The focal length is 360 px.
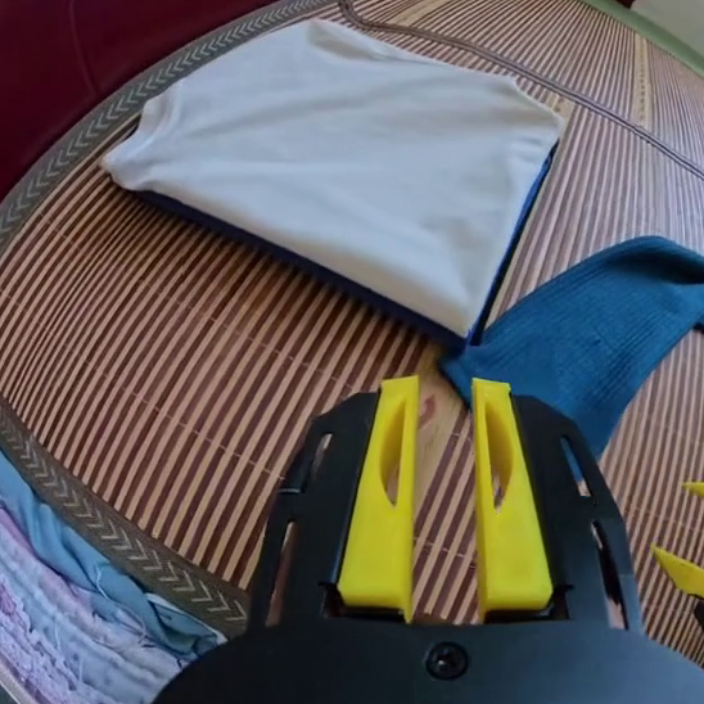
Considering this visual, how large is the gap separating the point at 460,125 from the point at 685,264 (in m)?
0.247

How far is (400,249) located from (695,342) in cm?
28.1

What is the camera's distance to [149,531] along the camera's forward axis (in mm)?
194

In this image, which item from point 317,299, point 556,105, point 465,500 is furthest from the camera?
point 556,105

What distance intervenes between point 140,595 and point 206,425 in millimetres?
117

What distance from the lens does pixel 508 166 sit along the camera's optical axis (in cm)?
23.6

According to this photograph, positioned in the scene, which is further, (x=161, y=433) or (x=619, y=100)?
(x=619, y=100)

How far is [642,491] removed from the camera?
19.1cm

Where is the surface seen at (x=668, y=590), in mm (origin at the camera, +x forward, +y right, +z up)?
(162, 231, -182)

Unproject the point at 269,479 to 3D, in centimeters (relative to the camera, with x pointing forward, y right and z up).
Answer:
(20.7, -5.1, -7.4)

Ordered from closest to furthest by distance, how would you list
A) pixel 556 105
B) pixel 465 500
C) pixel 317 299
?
pixel 465 500, pixel 317 299, pixel 556 105

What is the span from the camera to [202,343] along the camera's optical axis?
0.781ft

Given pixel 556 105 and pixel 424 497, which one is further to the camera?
pixel 556 105

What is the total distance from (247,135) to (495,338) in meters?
0.240

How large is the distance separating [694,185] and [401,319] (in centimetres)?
47.9

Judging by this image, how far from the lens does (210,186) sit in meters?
0.234

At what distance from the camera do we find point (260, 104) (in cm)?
26.0

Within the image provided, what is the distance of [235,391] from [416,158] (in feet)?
0.667

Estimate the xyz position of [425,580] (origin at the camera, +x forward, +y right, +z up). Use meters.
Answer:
(0.184, 0.039, -0.135)

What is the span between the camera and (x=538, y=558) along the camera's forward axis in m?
0.058

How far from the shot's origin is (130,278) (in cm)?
25.7

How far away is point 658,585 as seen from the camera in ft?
0.541

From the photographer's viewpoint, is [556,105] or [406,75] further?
[556,105]
